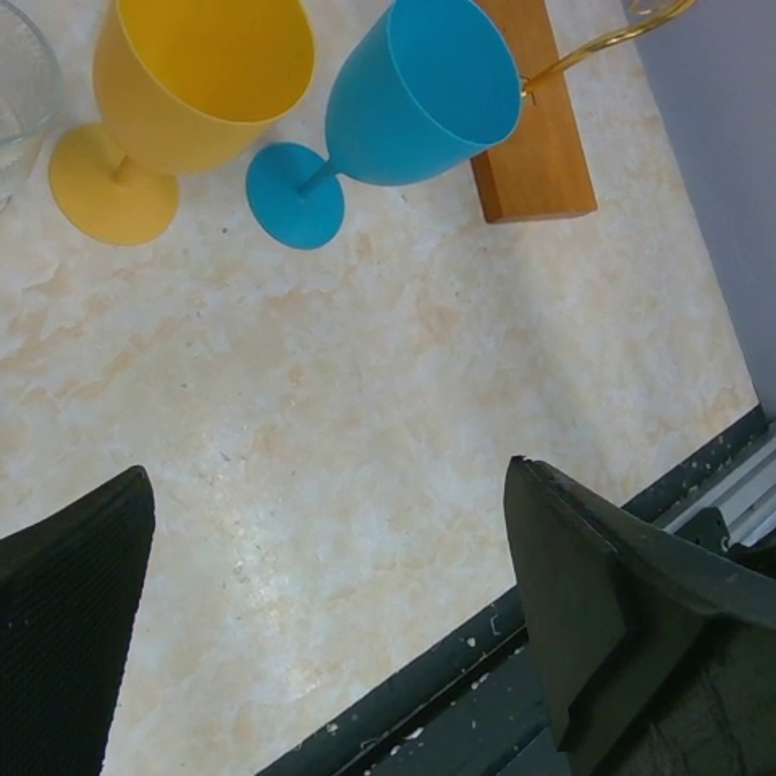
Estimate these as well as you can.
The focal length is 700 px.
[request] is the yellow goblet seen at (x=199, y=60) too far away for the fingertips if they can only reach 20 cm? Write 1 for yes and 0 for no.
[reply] 1
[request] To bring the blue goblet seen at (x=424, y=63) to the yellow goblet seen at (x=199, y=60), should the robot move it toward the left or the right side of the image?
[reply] left
